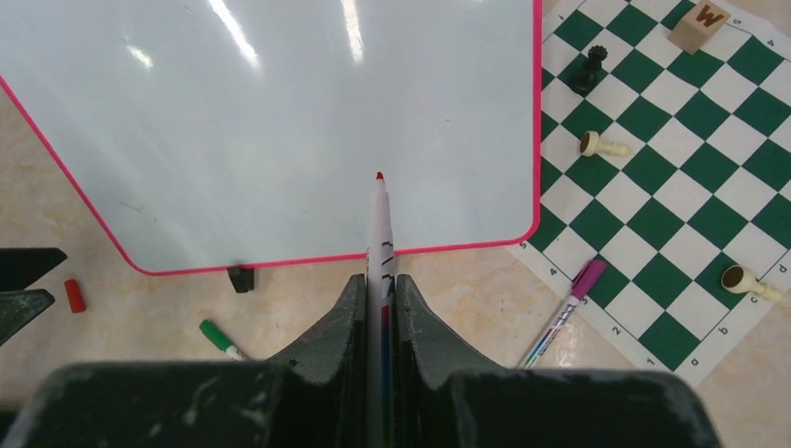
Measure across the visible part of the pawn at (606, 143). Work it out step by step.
True size: about 4.1 cm
Endpoints: (579, 143), (622, 143)
Size in pixels = 622 - 579 = 43 px
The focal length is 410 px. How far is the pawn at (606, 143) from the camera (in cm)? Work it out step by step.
Distance = focal length * true size / size in pixels = 410 * 4.1 / 43 = 39.1 cm
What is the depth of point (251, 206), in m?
0.37
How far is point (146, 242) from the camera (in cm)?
40.6
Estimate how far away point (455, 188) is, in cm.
34.1
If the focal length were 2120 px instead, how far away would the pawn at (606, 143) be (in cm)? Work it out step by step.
Distance = focal length * true size / size in pixels = 2120 * 4.1 / 43 = 202.1 cm
